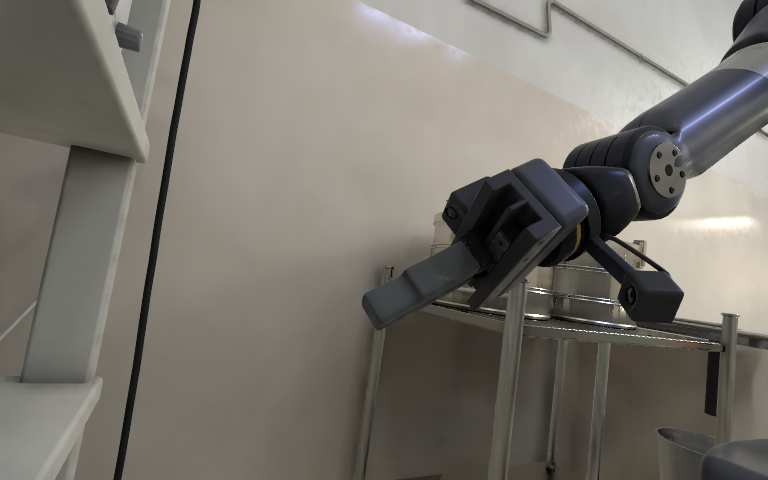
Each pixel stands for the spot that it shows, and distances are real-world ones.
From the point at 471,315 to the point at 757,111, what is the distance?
47.4 cm

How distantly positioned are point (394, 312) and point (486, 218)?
8.8cm

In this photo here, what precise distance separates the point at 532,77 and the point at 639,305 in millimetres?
1283

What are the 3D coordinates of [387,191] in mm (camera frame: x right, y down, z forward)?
(9, -130, 1062)

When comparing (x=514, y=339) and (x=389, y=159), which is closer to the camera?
(x=514, y=339)

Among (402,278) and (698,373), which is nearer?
(402,278)

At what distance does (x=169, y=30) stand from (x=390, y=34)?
0.542 metres

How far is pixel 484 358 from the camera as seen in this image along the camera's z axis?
3.951 ft

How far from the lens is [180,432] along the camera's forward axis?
2.717 ft

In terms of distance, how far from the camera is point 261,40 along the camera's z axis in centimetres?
91.7

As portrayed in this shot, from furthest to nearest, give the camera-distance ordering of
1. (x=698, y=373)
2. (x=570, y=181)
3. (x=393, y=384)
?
(x=698, y=373), (x=393, y=384), (x=570, y=181)

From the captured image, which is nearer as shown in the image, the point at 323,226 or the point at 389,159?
the point at 323,226

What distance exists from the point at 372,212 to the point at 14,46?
0.848 metres

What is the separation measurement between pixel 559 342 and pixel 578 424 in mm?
343

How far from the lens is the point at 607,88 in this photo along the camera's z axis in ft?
4.922

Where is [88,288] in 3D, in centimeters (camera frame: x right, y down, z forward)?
(-32.1, 5.3, 42.8)

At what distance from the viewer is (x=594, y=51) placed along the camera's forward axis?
4.819 ft

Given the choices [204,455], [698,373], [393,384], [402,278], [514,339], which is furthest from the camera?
[698,373]

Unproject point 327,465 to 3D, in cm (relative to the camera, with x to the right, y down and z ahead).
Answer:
(-13.9, 55.6, 97.2)

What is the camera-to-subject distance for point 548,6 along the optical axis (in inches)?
52.69

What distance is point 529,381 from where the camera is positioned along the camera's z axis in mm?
1289

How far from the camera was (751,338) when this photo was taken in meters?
0.942

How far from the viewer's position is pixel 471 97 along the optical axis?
119.9cm
